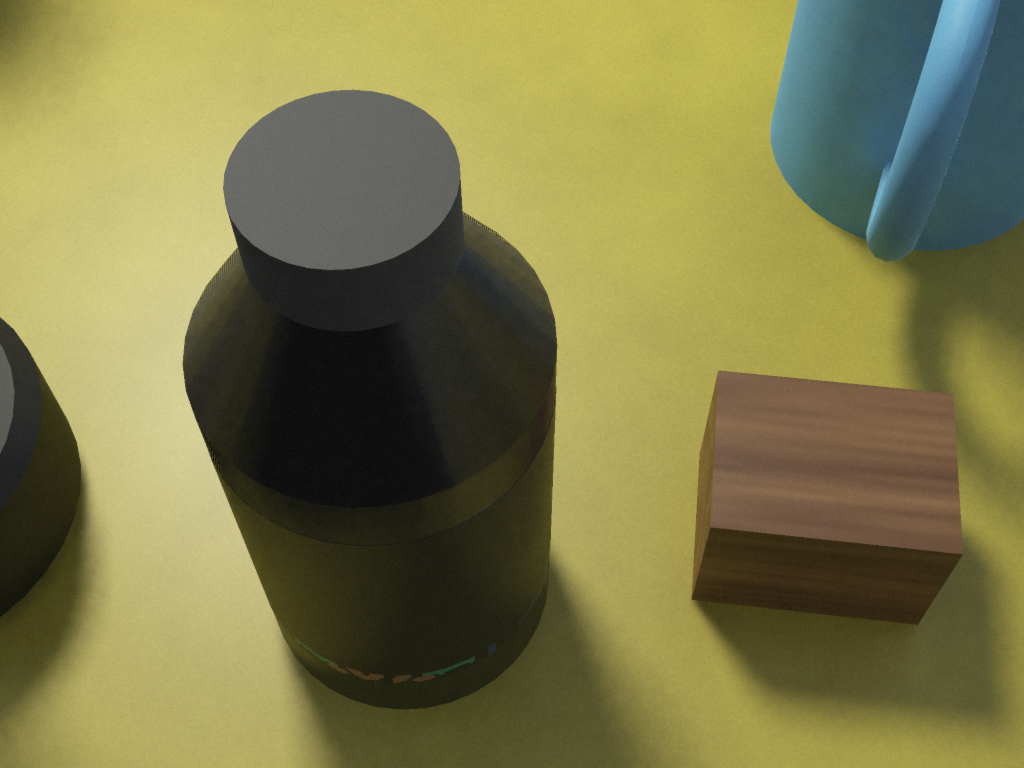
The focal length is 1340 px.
<question>Please tell me the depth of the block located at <826, 498> as seen from the camera.</question>
<answer>24.4 centimetres.</answer>
<question>Range to the spot at pixel <907, 570>?</question>
<answer>24.6 centimetres.</answer>
<question>Need to know if the bottle located at <378, 402> is further from the camera than the mug located at <868, 106>.</question>
<answer>No.</answer>
